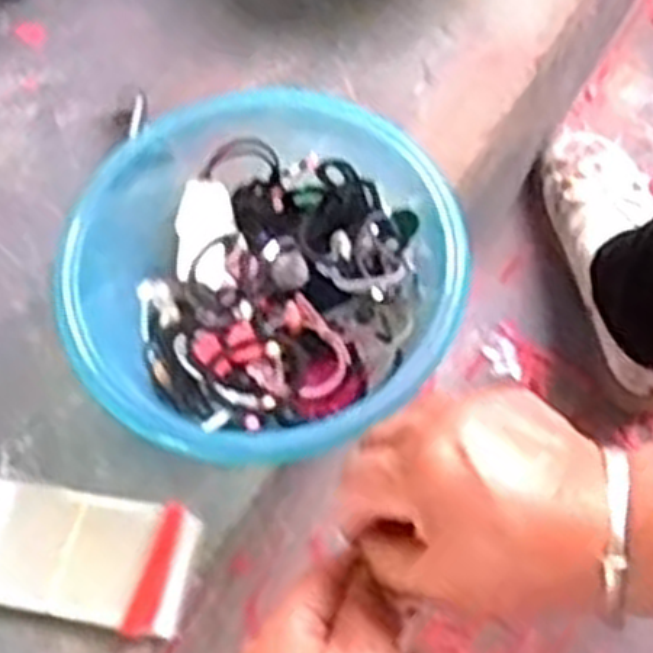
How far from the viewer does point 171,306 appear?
0.69m

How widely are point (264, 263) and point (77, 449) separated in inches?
5.98

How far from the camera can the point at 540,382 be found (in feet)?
2.86

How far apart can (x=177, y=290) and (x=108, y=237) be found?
5.8 cm

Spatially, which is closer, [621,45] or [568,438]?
[568,438]

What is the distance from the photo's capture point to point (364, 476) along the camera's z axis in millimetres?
420

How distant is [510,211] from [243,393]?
0.36 meters

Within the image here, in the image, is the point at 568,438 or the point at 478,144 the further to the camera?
the point at 478,144

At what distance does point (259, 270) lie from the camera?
68.3 cm

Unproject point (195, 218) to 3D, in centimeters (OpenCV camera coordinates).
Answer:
(-8.1, -6.7, 70.4)

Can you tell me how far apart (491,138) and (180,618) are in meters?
0.36

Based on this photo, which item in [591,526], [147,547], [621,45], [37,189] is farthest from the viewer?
[621,45]

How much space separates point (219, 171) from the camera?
2.351 ft

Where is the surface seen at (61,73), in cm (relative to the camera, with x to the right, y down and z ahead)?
(-18.3, -17.6, 78.6)

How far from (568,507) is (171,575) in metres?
0.30

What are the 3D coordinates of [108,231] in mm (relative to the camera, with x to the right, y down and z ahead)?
(-135, -60, 711)

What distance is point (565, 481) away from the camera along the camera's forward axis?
40.4 cm

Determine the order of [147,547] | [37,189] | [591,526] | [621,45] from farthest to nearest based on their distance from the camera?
[621,45] > [37,189] > [147,547] > [591,526]

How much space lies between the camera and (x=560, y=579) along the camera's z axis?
1.289ft

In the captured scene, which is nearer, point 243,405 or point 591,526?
point 591,526

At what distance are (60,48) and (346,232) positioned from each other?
273 millimetres

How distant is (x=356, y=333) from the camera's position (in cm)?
67.6

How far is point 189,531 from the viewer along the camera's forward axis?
25.58 inches
